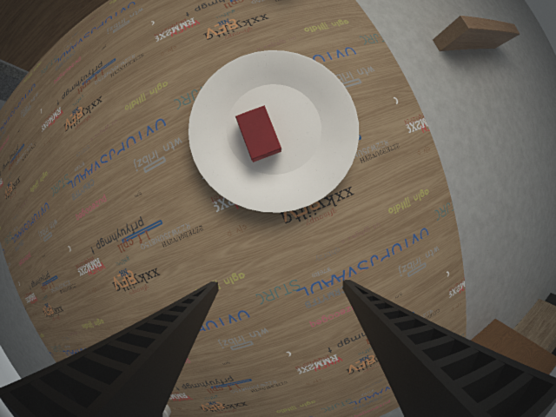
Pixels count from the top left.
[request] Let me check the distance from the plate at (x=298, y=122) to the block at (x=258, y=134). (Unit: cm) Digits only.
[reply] 6.3
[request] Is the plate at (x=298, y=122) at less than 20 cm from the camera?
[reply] no
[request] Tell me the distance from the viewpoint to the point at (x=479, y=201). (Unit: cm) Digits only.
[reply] 108.8
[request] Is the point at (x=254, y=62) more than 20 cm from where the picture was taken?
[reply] yes
